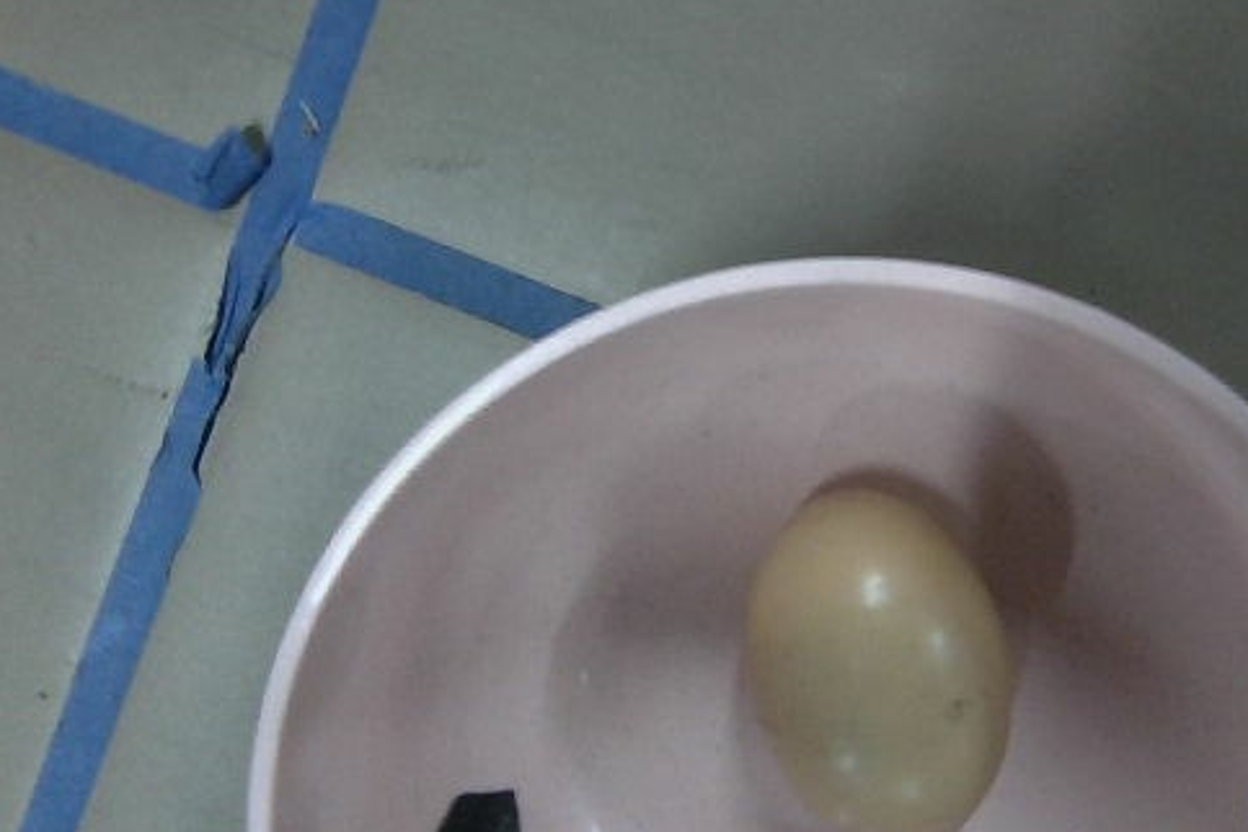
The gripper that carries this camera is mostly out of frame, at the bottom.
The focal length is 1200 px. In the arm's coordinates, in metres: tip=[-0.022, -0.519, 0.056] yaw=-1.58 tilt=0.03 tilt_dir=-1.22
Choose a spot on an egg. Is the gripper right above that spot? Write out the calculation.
Egg: at (877, 657)
Going straight down, the gripper lands at: (862, 756)
Gap right in the picture ≈ 0.002 m
Gap up in the picture ≈ 0.015 m
Picture right, in the arm's axes = (cos(yaw), sin(yaw)) = (cos(-1.58), sin(-1.58)) = (-0.009, -1.000)
Picture up, in the arm's axes = (-sin(yaw), cos(yaw)) = (1.000, -0.009)
Move = gap right × picture right + gap up × picture up = 0.002 × (-0.009, -1.000) + 0.015 × (1.000, -0.009) = (0.015, -0.002) m
New position = tip + move = (-0.022, -0.519) + (0.015, -0.002) = (-0.007, -0.521) m
Distance to move = √(0.015² + (-0.002)²) = 0.015 m
Lined up (within 0.02 m)? 0.015 < 0.02, so yes
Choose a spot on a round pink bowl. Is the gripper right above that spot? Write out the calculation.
Round pink bowl: at (515, 618)
Going straight down, the gripper lands at: (862, 756)
Gap right in the picture ≈ -0.056 m
Gap up in the picture ≈ 0.016 m
Picture right, in the arm's axes = (cos(yaw), sin(yaw)) = (cos(-1.58), sin(-1.58)) = (-0.009, -1.000)
Picture up, in the arm's axes = (-sin(yaw), cos(yaw)) = (1.000, -0.009)
Move = gap right × picture right + gap up × picture up = -0.056 × (-0.009, -1.000) + 0.016 × (1.000, -0.009) = (0.017, 0.056) m
New position = tip + move = (-0.022, -0.519) + (0.017, 0.056) = (-0.005, -0.463) m
Distance to move = √(0.017² + 0.056²) = 0.059 m
Lined up (within 0.02 m)? 0.059 ≥ 0.02, so no
